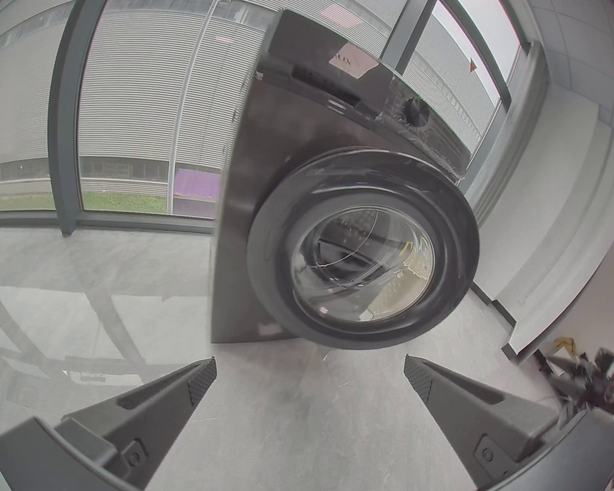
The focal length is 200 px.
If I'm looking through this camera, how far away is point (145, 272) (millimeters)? 693mm.
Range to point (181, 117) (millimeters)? 739mm.
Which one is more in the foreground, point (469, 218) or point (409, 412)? Point (469, 218).
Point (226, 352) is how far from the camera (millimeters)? 578mm.
